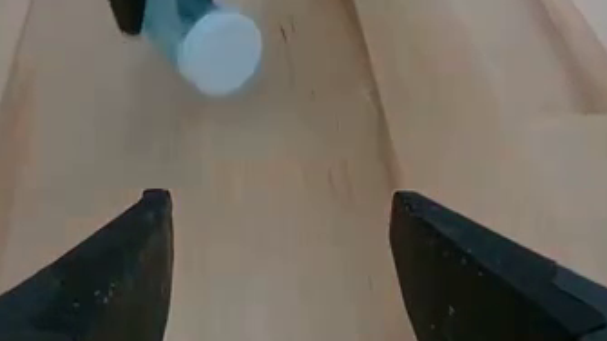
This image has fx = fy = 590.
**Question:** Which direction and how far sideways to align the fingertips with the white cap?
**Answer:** 1.5 cm to the left

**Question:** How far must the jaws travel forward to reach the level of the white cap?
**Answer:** 7.9 cm

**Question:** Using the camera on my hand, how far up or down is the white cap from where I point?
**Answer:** 1.0 cm up

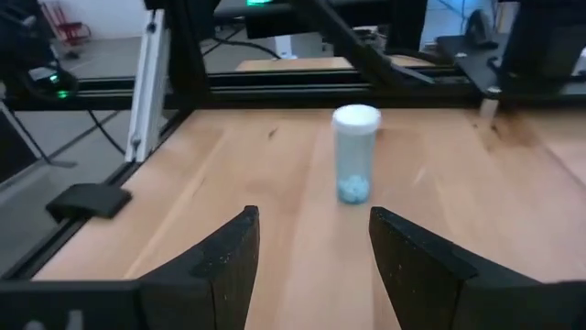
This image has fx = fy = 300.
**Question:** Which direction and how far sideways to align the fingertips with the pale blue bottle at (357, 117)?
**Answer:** 2.7 cm to the right

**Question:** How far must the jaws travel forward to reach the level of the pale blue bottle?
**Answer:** 7.2 cm

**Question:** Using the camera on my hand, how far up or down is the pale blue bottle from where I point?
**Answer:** 2.2 cm up

